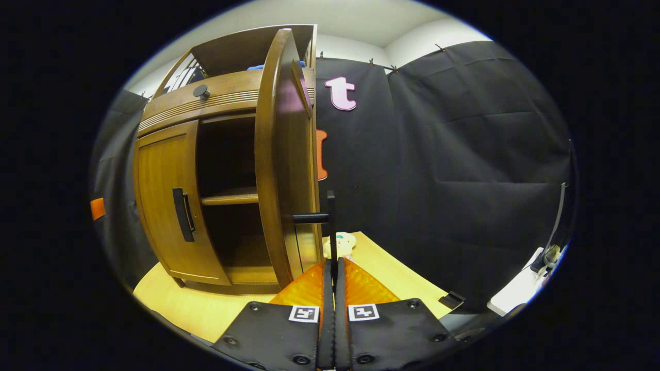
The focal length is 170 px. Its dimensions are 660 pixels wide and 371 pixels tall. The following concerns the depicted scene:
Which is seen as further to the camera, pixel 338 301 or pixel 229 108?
pixel 229 108

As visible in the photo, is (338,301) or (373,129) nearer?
(338,301)

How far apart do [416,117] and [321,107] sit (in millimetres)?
640

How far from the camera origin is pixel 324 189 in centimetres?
102.1

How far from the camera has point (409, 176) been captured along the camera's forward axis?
1017 millimetres

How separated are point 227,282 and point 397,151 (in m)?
1.25

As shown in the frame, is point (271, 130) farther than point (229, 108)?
No

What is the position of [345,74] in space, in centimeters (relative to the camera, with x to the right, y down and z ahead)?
(10.3, -94.8, 91.7)

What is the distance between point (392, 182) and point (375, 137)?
0.37 metres

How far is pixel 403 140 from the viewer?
1.04m

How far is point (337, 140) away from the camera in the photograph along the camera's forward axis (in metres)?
0.98

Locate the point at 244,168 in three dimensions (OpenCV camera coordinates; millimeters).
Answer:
(-405, -108, 684)

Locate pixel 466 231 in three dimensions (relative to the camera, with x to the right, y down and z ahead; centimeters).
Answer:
(70.4, 25.0, 60.7)

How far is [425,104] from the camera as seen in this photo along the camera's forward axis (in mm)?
806

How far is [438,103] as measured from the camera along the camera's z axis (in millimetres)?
712

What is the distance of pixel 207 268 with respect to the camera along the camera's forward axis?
1.070 ft

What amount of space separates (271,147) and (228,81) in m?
0.40

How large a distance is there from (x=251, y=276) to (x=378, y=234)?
3.048ft

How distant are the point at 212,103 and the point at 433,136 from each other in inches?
41.95

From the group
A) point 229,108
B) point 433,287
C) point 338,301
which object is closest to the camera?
point 338,301

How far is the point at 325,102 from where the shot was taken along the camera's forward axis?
3.014ft

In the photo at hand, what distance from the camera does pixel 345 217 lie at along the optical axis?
107.9 cm

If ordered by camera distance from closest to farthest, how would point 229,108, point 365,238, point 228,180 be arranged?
1. point 229,108
2. point 228,180
3. point 365,238
